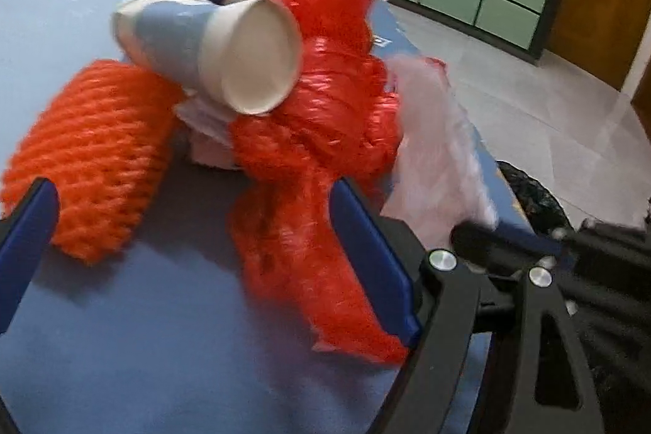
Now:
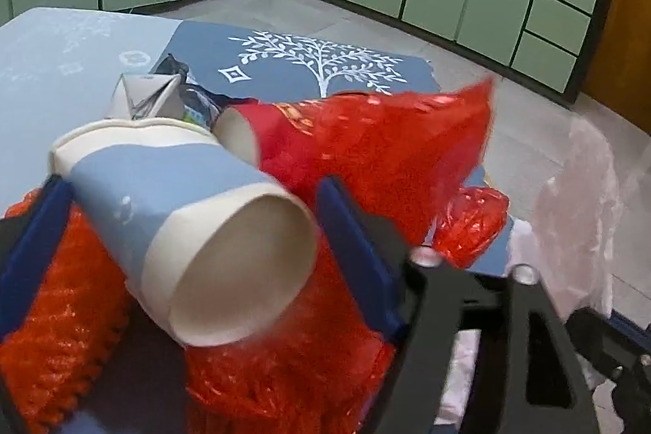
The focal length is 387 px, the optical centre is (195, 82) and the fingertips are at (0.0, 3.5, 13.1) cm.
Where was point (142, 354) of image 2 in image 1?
[180, 194]
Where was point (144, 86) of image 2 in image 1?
out of view
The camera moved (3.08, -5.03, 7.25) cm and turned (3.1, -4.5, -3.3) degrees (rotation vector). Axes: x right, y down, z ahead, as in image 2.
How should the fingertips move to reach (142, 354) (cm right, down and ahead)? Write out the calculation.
Same point in image 1: (180, 194)
Lens distortion: too large to triangulate
Depth by eye ≈ 14.7 cm
Right of the camera ≈ -2.5 cm
Down from the camera ≈ 12.7 cm
From the fingertips = (right, down, depth) − fingertips = (-2.5, 12.7, 14.7) − (0.0, 3.5, 13.1) = (-2.5, 9.2, 1.6) cm
If I closed now, would that point be between the fingertips? no
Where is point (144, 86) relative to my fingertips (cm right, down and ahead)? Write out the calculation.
Same point in image 1: out of view, so can't triangulate
Depth by eye ≈ 16.6 cm
Right of the camera = (x − centre x) × depth / focal length = (144 − 195) × 16.6 / 387 = -2.2 cm
Down from the camera = (y − centre y) × depth / focal length = (86 − 82) × 16.6 / 387 = 0.2 cm
From the fingertips = (right, down, depth) − fingertips = (-2.2, 0.2, 16.6) − (0.0, 3.5, 13.1) = (-2.2, -3.3, 3.5) cm
If I closed now, would that point be between the fingertips? no
